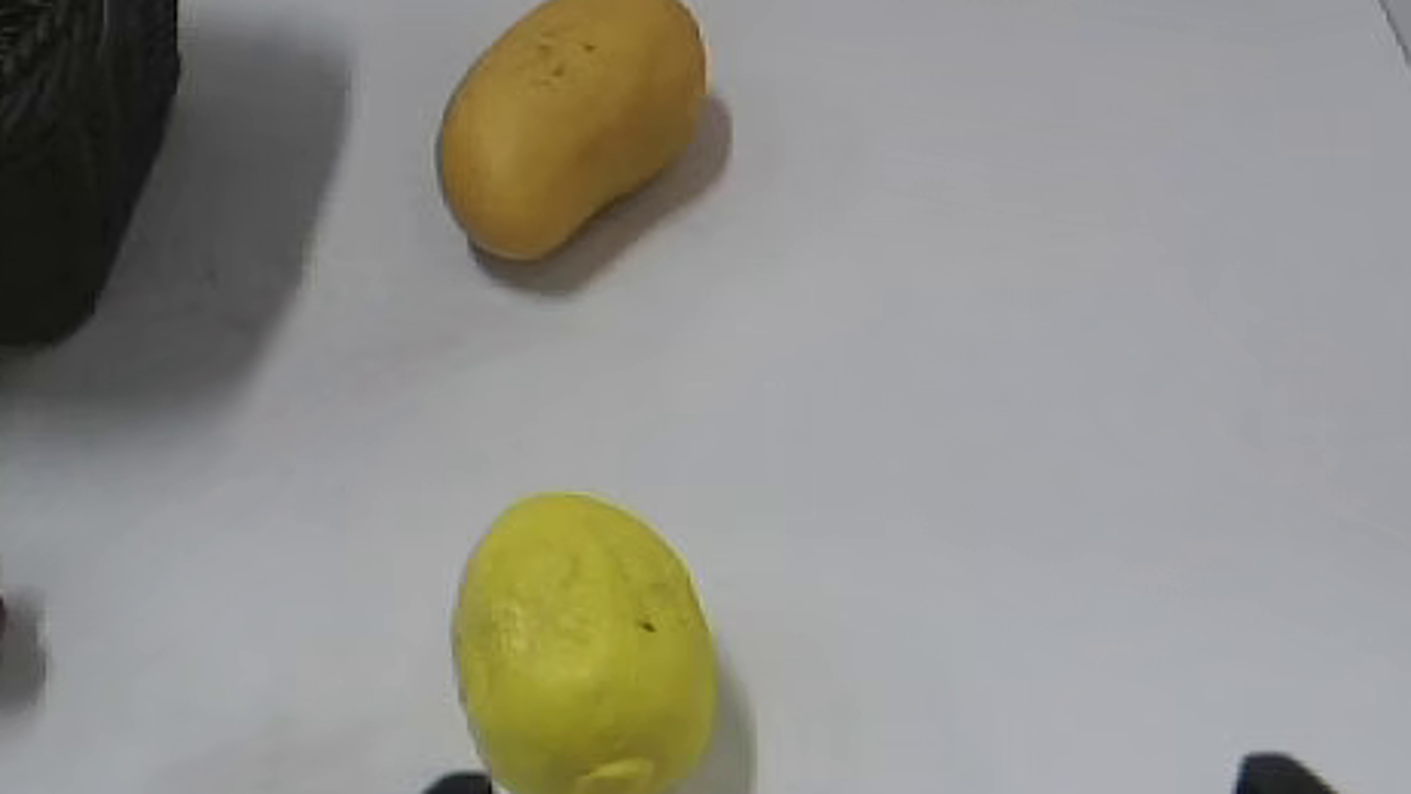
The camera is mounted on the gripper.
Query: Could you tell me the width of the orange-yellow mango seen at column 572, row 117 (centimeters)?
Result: 6.4
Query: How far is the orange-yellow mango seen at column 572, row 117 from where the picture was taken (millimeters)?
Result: 463
